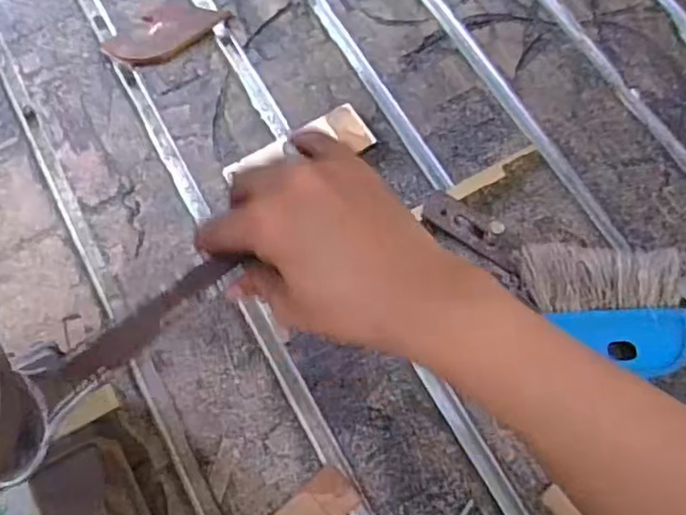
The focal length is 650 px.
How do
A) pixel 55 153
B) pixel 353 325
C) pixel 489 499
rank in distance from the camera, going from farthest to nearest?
pixel 55 153 → pixel 489 499 → pixel 353 325

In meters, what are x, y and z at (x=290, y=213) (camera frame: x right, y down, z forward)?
(-0.024, -0.020, 0.295)

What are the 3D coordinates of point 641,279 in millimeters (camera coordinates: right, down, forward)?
(240, 17, 536)

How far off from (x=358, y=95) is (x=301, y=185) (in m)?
0.34

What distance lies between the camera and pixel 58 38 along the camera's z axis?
2.059ft

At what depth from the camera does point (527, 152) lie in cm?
58.7

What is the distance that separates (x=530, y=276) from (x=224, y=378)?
25.7 cm

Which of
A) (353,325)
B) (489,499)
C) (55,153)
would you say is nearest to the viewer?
(353,325)

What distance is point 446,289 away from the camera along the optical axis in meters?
0.30

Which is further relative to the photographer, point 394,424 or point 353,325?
point 394,424

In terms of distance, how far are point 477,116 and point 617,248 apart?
0.560 feet

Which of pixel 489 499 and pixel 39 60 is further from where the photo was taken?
pixel 39 60

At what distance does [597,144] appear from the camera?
60.2 centimetres

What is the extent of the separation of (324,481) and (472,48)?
41.9 cm

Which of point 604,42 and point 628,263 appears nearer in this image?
point 628,263

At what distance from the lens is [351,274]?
28.9 cm

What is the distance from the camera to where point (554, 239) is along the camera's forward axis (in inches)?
22.21

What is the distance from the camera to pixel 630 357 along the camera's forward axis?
0.52 m

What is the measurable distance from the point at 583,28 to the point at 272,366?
1.450 ft

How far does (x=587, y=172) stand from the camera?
59.3 centimetres

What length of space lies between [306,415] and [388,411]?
2.56 inches

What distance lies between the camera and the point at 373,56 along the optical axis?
0.63 meters

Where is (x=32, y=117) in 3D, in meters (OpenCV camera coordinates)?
(-0.291, -0.131, 0.601)
